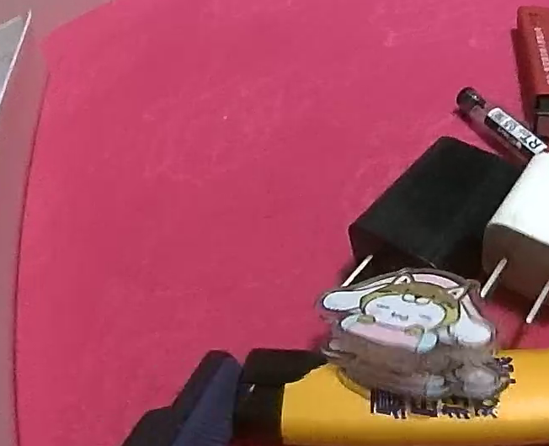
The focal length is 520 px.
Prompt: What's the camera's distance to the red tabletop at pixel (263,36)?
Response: 24.0cm

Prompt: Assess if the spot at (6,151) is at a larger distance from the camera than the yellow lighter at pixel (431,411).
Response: yes

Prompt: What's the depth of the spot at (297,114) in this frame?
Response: 19.2cm

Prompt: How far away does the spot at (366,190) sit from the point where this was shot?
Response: 15.8cm

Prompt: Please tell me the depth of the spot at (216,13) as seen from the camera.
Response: 27.2cm

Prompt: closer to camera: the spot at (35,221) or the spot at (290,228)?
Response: the spot at (290,228)

